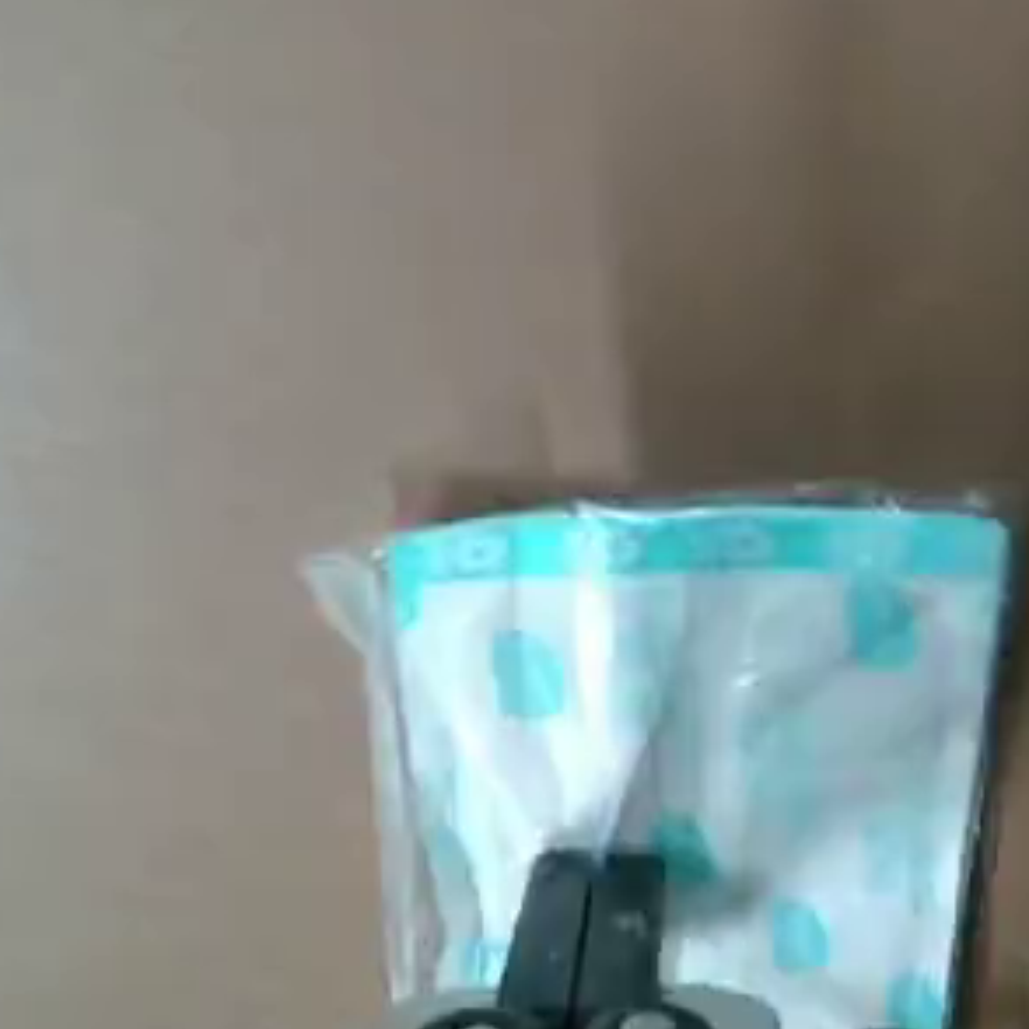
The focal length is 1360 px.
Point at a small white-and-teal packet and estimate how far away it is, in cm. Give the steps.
Position in the image: (733, 687)
Opposite edges: (375, 759), (983, 791)
Span in the image = √((983 − 375)² + (791 − 759)²) = 609 px
Actual span ≈ 6.9 cm
Depth = focal length × actual span ÷ span in the image = 1360 × 6.9 ÷ 609 = 15.4 cm
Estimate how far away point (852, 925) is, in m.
0.157
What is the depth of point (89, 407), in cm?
13.2
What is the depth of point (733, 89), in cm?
12.0
